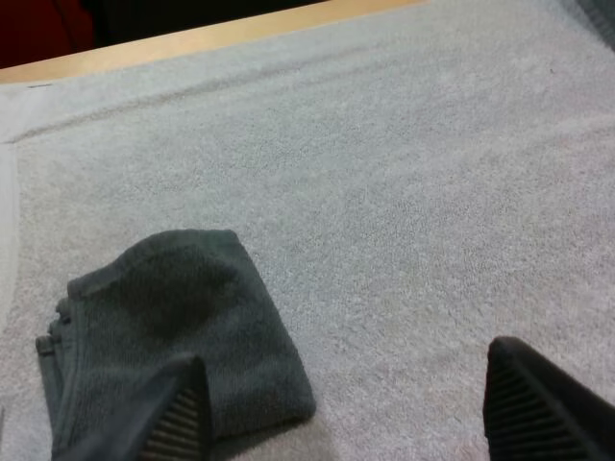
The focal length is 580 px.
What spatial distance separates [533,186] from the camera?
0.356 m

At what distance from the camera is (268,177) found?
0.378 meters

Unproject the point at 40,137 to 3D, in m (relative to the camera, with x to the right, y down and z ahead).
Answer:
(-0.203, -0.074, 0.426)

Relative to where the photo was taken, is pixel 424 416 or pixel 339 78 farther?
pixel 339 78

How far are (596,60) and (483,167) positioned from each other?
0.491ft

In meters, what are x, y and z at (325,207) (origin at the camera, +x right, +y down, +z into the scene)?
(0.002, -0.020, 0.356)

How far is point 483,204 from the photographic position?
34.9 cm

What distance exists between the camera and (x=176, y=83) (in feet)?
1.498

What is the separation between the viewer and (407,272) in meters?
0.319

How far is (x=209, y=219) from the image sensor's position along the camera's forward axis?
357 millimetres

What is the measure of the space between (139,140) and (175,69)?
0.285 ft

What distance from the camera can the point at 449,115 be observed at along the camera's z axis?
408 millimetres

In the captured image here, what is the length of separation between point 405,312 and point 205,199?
0.149 m

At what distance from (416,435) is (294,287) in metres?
0.102

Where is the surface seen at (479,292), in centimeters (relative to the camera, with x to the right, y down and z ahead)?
(8.1, 2.7, 30.5)

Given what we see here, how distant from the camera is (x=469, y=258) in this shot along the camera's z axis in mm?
320

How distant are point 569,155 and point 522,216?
65 millimetres

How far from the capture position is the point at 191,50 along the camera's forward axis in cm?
48.7

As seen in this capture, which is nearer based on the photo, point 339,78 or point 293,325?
point 293,325

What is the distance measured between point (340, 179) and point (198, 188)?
92mm

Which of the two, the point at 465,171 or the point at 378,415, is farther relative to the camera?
the point at 465,171
